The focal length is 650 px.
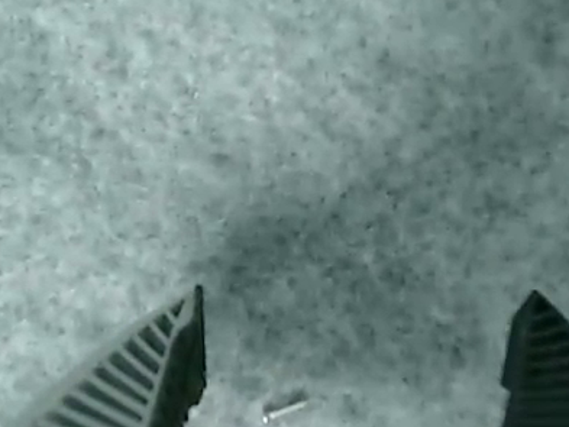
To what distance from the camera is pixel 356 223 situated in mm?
127

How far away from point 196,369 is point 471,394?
0.196 feet

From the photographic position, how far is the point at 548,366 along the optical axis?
0.100 metres

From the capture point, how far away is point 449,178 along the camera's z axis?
126mm

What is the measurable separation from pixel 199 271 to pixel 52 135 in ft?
0.122

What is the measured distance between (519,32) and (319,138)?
0.041 meters

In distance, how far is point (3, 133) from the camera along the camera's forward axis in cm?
11.8

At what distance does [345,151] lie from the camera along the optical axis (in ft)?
0.404

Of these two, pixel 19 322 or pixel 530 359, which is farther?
pixel 19 322

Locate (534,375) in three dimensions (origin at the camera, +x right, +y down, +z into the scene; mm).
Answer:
(37, 24, 99)

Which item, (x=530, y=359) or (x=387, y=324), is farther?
(x=387, y=324)

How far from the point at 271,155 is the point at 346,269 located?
2.7 centimetres

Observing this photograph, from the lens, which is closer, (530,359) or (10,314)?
(530,359)

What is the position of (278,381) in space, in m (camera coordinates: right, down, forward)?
(-0.001, 0.034, 0.133)

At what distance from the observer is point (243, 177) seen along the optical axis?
12.3cm

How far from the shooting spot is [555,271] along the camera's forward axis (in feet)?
0.435

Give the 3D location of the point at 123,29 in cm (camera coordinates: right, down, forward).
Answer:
(-2.9, -3.3, 11.5)

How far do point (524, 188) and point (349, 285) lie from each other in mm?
39

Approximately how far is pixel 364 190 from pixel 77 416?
0.065 metres

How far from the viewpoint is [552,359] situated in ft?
0.335

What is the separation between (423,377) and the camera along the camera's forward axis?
0.446 ft
